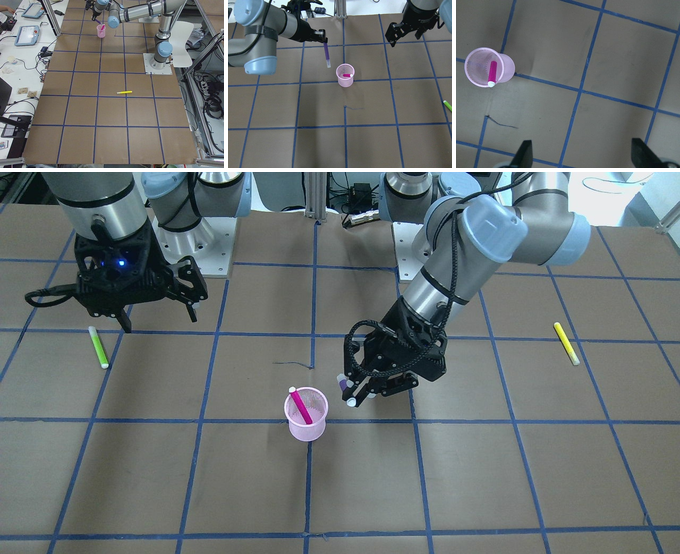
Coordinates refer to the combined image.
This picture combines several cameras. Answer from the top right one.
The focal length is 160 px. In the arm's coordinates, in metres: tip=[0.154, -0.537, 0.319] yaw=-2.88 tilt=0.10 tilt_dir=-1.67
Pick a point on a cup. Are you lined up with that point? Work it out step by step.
Cup: pixel (484, 66)
Going straight down, the gripper lands at: (569, 101)
Gap right in the image ≈ -0.234 m
Gap up in the image ≈ 0.107 m
Image right, in the arm's axes = (cos(yaw), sin(yaw)) = (cos(-2.88), sin(-2.88)) = (-0.966, -0.259)
Image up, in the arm's axes = (-sin(yaw), cos(yaw)) = (0.259, -0.966)
Move = gap right * image right + gap up * image up = -0.234 * (-0.966, -0.259) + 0.107 * (0.259, -0.966) = (0.254, -0.043) m
Target = tip + move = (0.154, -0.537) + (0.254, -0.043) = (0.408, -0.580) m
Length of the move = sqrt(0.254^2 + (-0.043)^2) = 0.258 m
Lined up (within 0.02 m)? 0.258 >= 0.02, so no
